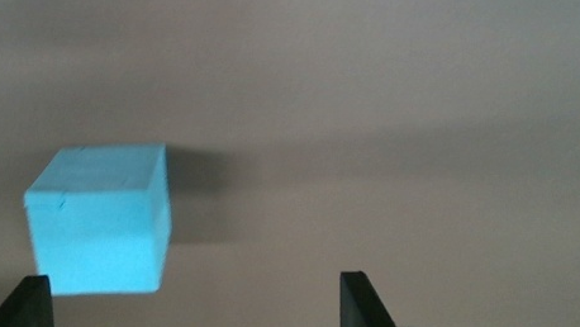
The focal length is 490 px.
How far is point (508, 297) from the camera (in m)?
0.315
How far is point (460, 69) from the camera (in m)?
0.271
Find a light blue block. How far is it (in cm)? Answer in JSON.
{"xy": [98, 203], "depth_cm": 23.5}
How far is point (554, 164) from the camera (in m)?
0.287
